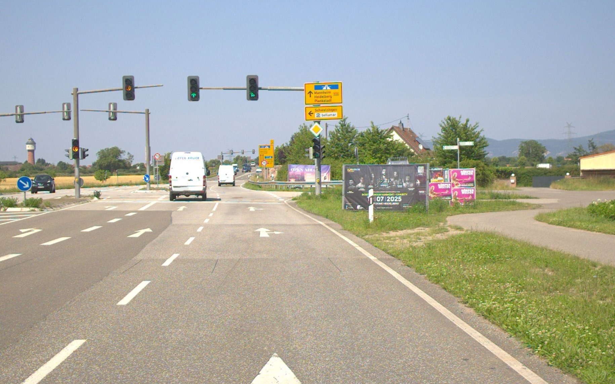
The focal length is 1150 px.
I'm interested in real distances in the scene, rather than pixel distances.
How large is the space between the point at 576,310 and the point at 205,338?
436cm

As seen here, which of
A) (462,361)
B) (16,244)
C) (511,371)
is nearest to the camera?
(511,371)

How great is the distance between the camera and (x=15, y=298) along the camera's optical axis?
1415 cm

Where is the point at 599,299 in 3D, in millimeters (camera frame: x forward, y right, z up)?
(13069, 3311, -1209)

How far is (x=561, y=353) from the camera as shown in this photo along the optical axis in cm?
925

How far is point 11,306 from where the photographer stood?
1321 centimetres

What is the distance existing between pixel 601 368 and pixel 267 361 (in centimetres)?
265

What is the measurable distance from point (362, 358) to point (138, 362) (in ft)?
6.11

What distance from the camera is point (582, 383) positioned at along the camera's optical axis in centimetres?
833

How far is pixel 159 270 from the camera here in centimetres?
1848

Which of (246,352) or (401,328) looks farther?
(401,328)

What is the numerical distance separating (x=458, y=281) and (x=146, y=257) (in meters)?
7.51

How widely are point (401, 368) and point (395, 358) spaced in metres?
0.40

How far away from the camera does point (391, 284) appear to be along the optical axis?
16.0 metres

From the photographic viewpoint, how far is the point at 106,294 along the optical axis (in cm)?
1464

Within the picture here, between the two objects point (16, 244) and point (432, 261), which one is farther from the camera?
point (16, 244)

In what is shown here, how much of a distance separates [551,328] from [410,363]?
199cm

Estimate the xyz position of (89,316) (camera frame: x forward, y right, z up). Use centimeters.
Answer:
(1237, -235, -132)

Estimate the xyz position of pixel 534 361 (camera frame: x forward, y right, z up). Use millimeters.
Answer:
(9382, 1847, -1369)

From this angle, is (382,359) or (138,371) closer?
(138,371)

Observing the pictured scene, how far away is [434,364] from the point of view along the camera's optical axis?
9.19 m

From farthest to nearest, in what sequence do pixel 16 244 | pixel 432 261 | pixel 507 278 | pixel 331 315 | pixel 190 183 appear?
pixel 190 183 > pixel 16 244 > pixel 432 261 > pixel 507 278 > pixel 331 315

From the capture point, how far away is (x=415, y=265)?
1933 centimetres
